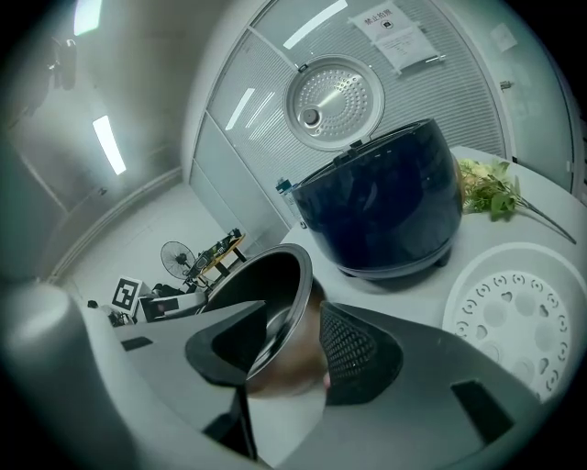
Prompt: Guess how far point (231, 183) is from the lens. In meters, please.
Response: 1.884 m

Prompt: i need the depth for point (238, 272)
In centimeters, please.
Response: 24.4 cm

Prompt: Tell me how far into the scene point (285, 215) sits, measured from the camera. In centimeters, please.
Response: 171.1 cm

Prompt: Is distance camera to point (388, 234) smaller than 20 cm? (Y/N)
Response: Y

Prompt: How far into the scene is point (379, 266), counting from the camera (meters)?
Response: 0.167 m

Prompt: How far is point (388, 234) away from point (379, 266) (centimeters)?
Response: 5.3 cm

